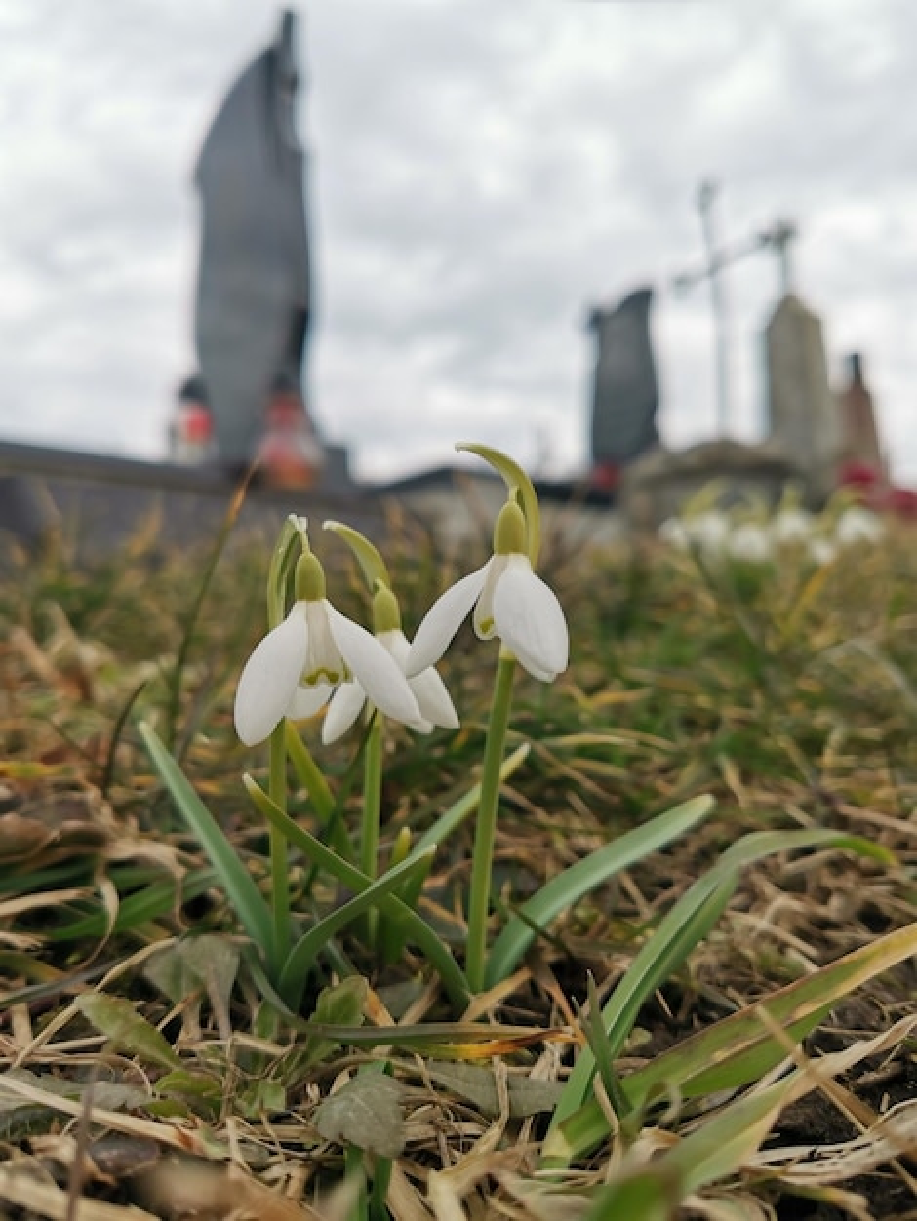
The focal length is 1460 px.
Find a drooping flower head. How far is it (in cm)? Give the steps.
Location: (502, 591)
Opposite edges: (504, 646), (521, 471)
Apparent size = sqrt((521 - 504)^2 + (646 - 471)^2) = 176 px
Physical size ≈ 3.0 cm
Depth = focal length * physical size / apparent size = 1460 * 3.0 / 176 = 24.9 cm
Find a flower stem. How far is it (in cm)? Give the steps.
Location: (488, 826)
Opposite edges: (473, 989), (504, 650)
Apparent size = sqrt((504 - 473)^2 + (989 - 650)^2) = 340 px
Physical size ≈ 6.3 cm
Depth = focal length * physical size / apparent size = 1460 * 6.3 / 340 = 27.1 cm
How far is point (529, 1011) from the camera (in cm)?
29.5
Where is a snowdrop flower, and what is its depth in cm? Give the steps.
Location: (315, 664)
Opposite edges: (239, 685), (383, 644)
Apparent size = sqrt((383 - 239)^2 + (685 - 644)^2) = 150 px
Physical size ≈ 2.5 cm
Depth = focal length * physical size / apparent size = 1460 * 2.5 / 150 = 24.3 cm
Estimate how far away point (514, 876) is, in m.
0.345
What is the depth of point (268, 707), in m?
0.239
